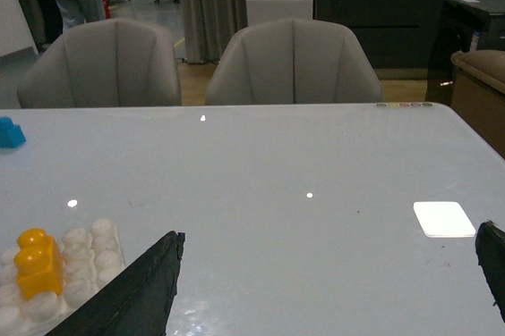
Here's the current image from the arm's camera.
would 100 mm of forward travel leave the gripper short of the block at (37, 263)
Yes
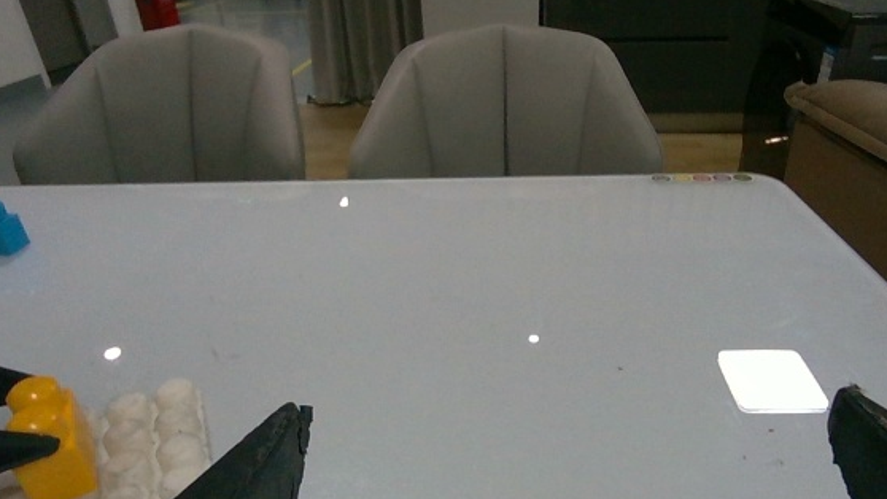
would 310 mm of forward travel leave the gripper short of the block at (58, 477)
No
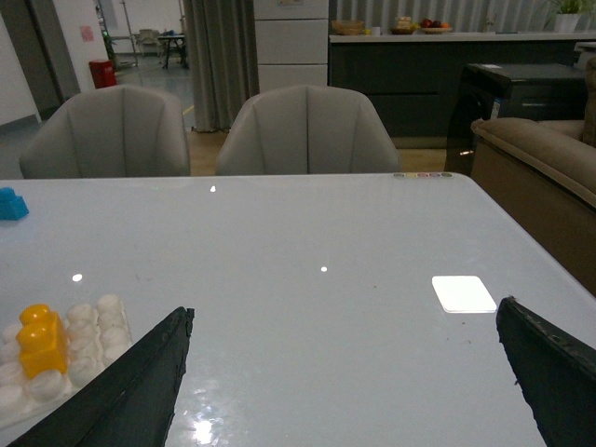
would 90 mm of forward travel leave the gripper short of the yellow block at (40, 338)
Yes
